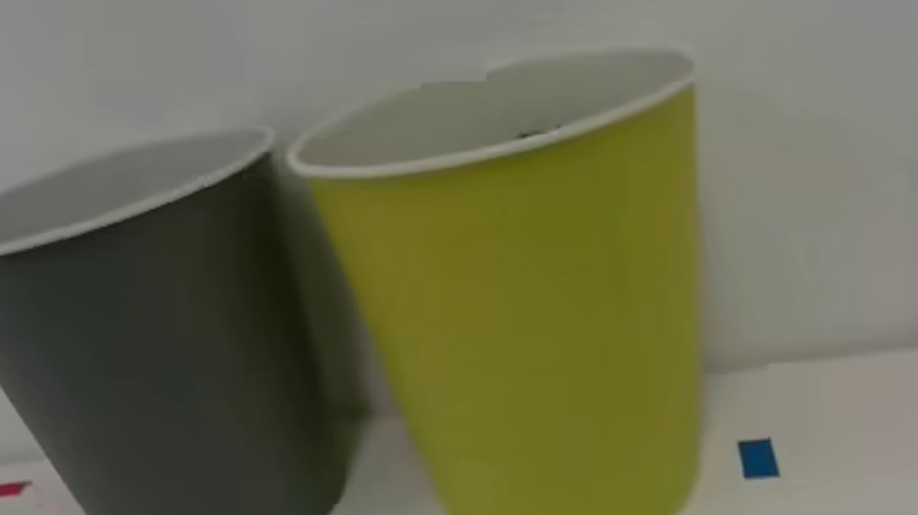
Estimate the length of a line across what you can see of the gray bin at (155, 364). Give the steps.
True size: about 17.1 cm
Opposite edges: (21, 416), (313, 317)
Size in the image = sqrt((313 - 21)^2 + (416 - 317)^2) = 308 px
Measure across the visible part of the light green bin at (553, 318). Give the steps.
True size: about 16.6 cm
Opposite edges: (370, 336), (699, 286)
Size in the image = sqrt((699 - 370)^2 + (336 - 286)^2) = 333 px
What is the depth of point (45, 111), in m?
0.55
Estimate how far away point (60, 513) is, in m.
0.63
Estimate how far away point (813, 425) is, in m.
0.52
